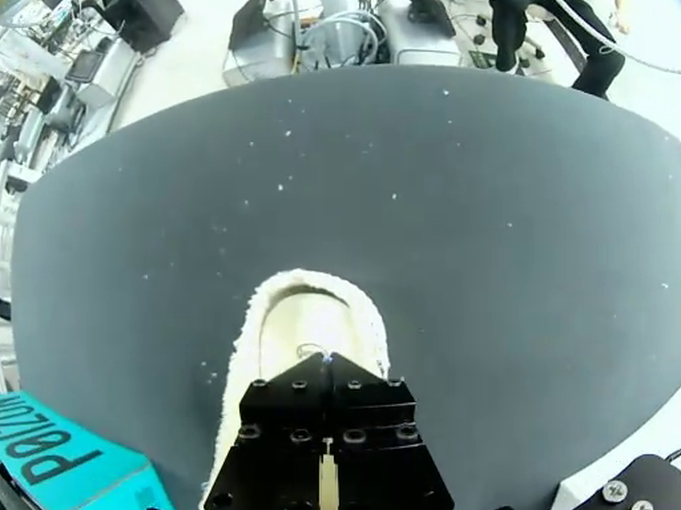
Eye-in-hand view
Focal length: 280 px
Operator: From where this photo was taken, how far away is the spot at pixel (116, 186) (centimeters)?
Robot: It's roughly 20.4 cm from the lens.
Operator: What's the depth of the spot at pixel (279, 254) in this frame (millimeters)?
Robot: Around 177 mm.
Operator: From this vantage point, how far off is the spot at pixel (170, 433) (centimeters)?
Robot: The camera is 16.8 cm from the spot at pixel (170, 433).
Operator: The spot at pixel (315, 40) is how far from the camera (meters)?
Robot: 0.717 m, roughly.
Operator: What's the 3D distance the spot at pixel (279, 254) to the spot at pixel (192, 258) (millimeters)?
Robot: It comes to 69 mm.
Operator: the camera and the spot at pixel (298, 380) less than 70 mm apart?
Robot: no
